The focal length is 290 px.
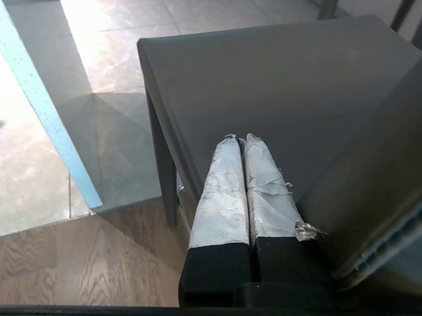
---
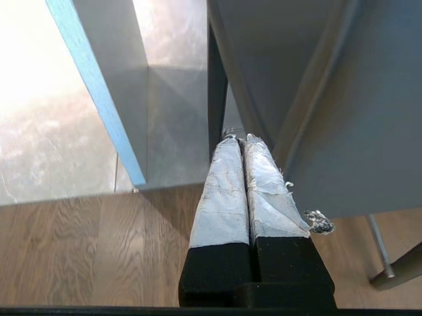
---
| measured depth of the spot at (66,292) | 75 centimeters |
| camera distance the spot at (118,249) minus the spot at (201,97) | -35 centimeters |
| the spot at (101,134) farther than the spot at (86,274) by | 28 centimeters |
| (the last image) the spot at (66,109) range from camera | 113 centimeters |
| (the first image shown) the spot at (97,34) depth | 166 centimeters |
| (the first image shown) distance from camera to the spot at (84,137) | 87 centimeters |
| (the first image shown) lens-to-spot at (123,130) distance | 114 centimeters |
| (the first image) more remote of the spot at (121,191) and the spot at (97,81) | The spot at (97,81) |
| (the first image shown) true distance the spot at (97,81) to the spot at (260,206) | 142 centimeters |
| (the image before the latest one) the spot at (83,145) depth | 82 centimeters |
